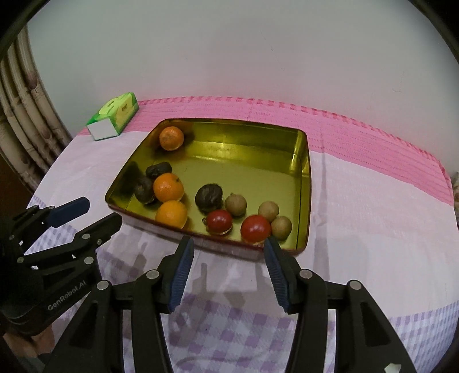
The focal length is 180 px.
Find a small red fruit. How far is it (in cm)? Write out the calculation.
Pixel: (255, 228)
Endpoints: (240, 229), (271, 229)
Size in the image = 271 - 240 = 31 px
True size ~ 3.2 cm
Depth = focal length * true size / size in the image = 180 * 3.2 / 31 = 18.6 cm
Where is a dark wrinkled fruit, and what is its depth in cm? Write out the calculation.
Pixel: (209, 196)
Endpoints: (195, 198), (222, 198)
Size in the image = 222 - 195 = 27 px
True size ~ 3.3 cm
Depth = focal length * true size / size in the image = 180 * 3.3 / 27 = 22.0 cm
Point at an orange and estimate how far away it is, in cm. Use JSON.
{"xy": [168, 187], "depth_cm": 20.5}
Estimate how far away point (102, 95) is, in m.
0.457
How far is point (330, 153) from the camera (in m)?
0.264
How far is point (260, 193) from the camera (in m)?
0.230
